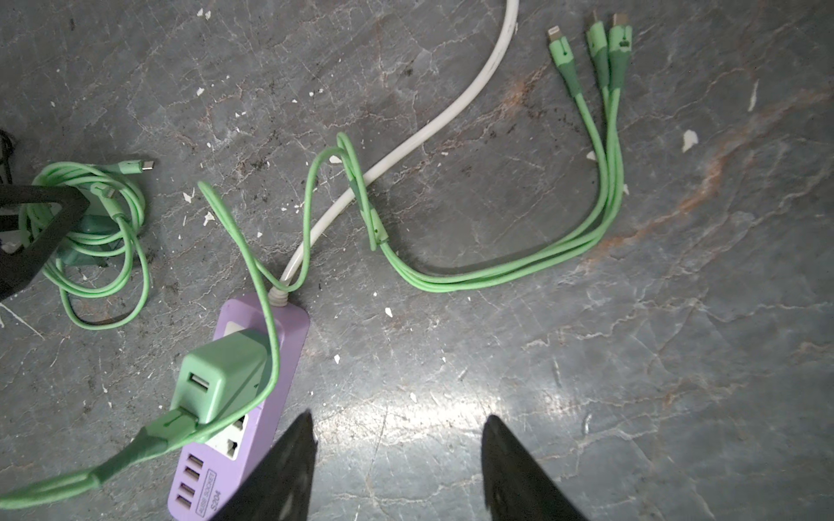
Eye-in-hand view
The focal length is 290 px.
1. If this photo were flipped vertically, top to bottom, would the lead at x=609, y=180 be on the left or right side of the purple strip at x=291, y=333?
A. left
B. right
B.
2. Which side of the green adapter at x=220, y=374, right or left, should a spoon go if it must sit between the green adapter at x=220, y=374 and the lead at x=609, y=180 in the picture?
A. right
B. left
A.
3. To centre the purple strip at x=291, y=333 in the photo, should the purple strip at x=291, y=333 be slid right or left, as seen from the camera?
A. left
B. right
B.
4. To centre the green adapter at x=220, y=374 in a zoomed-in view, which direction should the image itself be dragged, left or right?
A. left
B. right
B.
